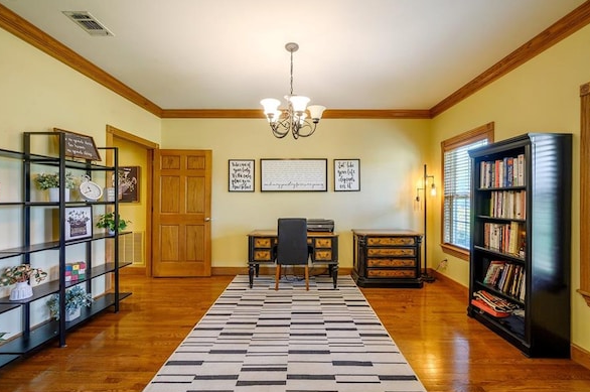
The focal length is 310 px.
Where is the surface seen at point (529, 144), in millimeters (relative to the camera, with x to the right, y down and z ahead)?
(1775, -388, 2326)

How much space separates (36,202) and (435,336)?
3541 millimetres

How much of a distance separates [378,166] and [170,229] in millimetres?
3334

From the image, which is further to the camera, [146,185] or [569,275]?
[146,185]

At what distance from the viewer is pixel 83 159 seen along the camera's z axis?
3.20 meters

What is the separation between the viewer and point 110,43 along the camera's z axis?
2.80 m

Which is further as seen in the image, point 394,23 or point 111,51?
point 111,51

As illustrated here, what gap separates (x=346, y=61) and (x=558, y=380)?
3032mm

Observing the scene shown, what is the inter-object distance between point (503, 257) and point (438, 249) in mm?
1743

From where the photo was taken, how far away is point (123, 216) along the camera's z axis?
16.1ft

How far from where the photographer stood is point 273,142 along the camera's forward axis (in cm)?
487

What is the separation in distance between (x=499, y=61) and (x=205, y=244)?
4.32 m

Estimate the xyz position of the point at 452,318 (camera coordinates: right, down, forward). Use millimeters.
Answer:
(1596, 1244, 3105)

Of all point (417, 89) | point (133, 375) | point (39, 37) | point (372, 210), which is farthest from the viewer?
point (372, 210)

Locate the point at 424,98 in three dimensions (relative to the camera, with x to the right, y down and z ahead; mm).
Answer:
(1779, -1340, 4239)

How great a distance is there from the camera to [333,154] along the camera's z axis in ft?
15.9

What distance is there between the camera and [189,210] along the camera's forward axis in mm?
4759

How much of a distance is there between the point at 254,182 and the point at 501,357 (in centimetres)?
366

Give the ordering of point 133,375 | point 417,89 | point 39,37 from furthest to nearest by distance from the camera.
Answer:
point 417,89
point 39,37
point 133,375

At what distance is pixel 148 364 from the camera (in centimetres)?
227

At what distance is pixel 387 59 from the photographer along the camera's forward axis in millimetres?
3040

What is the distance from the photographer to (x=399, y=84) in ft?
12.2

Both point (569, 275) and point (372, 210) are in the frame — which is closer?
point (569, 275)
